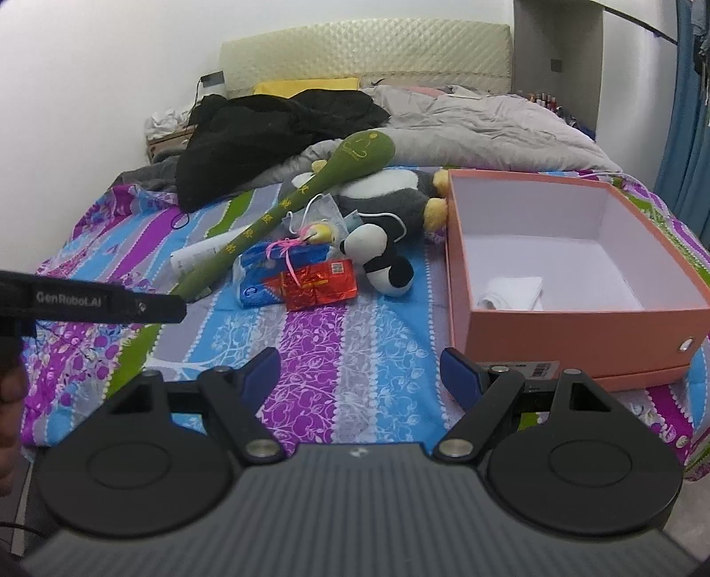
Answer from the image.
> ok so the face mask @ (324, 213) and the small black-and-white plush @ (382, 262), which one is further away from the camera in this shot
Looks like the face mask.
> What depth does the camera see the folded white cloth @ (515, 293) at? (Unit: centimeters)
Around 40 centimeters.
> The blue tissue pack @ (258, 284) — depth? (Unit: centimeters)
It's 46 centimeters away.
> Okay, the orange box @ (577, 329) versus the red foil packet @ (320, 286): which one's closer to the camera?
The closer one is the orange box.
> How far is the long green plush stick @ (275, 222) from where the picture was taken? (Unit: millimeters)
Somewhere near 502 millimeters.
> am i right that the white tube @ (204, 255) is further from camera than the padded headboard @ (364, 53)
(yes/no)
no
